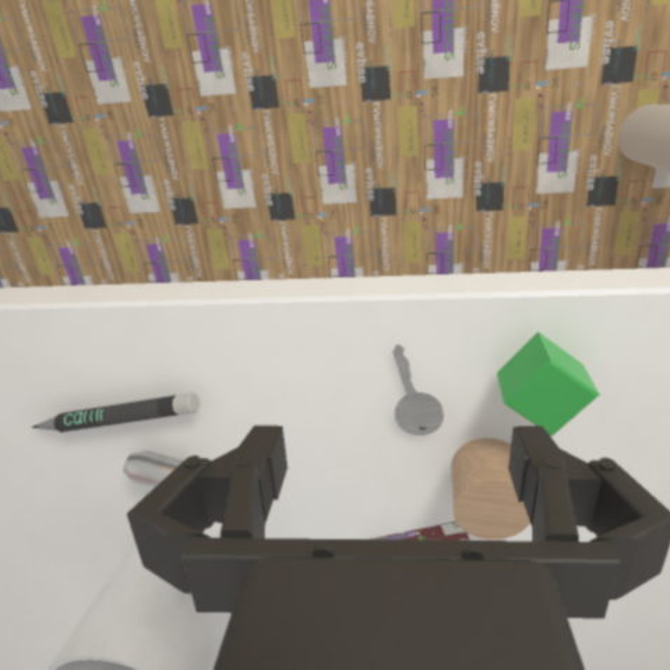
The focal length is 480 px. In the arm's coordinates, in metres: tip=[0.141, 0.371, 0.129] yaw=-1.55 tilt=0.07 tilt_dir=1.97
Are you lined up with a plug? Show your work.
Plug: at (148, 468)
Going straight down, the gripper lands at: (408, 337)
Gap right in the picture ~ -0.145 m
Gap up in the picture ~ -0.078 m
Picture right, in the arm's axes = (cos(yaw), sin(yaw)) = (cos(-1.55), sin(-1.55)) = (0.021, -1.000)
Picture up, in the arm's axes = (-sin(yaw), cos(yaw)) = (1.000, 0.021)
Move = gap right * picture right + gap up * picture up = -0.145 * (0.021, -1.000) + (-0.078) * (1.000, 0.021) = (-0.081, 0.143) m
New position = tip + move = (0.141, 0.371) + (-0.081, 0.143) = (0.060, 0.514) m
Length of the move = sqrt((-0.081)**2 + 0.143**2) = 0.164 m
Lined up (within 0.02 m)? 0.164 >= 0.02, so no
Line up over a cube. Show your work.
Cube: at (546, 384)
Going straight down, the gripper lands at: (408, 337)
Gap right in the picture ~ 0.060 m
Gap up in the picture ~ -0.006 m
Picture right, in the arm's axes = (cos(yaw), sin(yaw)) = (cos(-1.55), sin(-1.55)) = (0.021, -1.000)
Picture up, in the arm's axes = (-sin(yaw), cos(yaw)) = (1.000, 0.021)
Move = gap right * picture right + gap up * picture up = 0.060 * (0.021, -1.000) + (-0.006) * (1.000, 0.021) = (-0.005, -0.060) m
New position = tip + move = (0.141, 0.371) + (-0.005, -0.060) = (0.136, 0.311) m
Length of the move = sqrt((-0.005)**2 + (-0.060)**2) = 0.060 m
Already lined up (within 0.02 m)? 0.060 >= 0.02, so no
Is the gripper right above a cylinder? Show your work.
Cylinder: at (486, 490)
Going straight down, the gripper lands at: (408, 337)
Gap right in the picture ~ 0.039 m
Gap up in the picture ~ -0.065 m
Picture right, in the arm's axes = (cos(yaw), sin(yaw)) = (cos(-1.55), sin(-1.55)) = (0.021, -1.000)
Picture up, in the arm's axes = (-sin(yaw), cos(yaw)) = (1.000, 0.021)
Move = gap right * picture right + gap up * picture up = 0.039 * (0.021, -1.000) + (-0.065) * (1.000, 0.021) = (-0.064, -0.040) m
New position = tip + move = (0.141, 0.371) + (-0.064, -0.040) = (0.077, 0.331) m
Length of the move = sqrt((-0.064)**2 + (-0.040)**2) = 0.075 m
Lined up (within 0.02 m)? 0.075 >= 0.02, so no
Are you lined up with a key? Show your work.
Key: at (415, 402)
Going straight down, the gripper lands at: (408, 337)
Gap right in the picture ~ 0.003 m
Gap up in the picture ~ -0.035 m
Picture right, in the arm's axes = (cos(yaw), sin(yaw)) = (cos(-1.55), sin(-1.55)) = (0.021, -1.000)
Picture up, in the arm's axes = (-sin(yaw), cos(yaw)) = (1.000, 0.021)
Move = gap right * picture right + gap up * picture up = 0.003 * (0.021, -1.000) + (-0.035) * (1.000, 0.021) = (-0.035, -0.004) m
New position = tip + move = (0.141, 0.371) + (-0.035, -0.004) = (0.106, 0.367) m
Length of the move = sqrt((-0.035)**2 + (-0.004)**2) = 0.035 m
Lined up (within 0.02 m)? 0.035 >= 0.02, so no
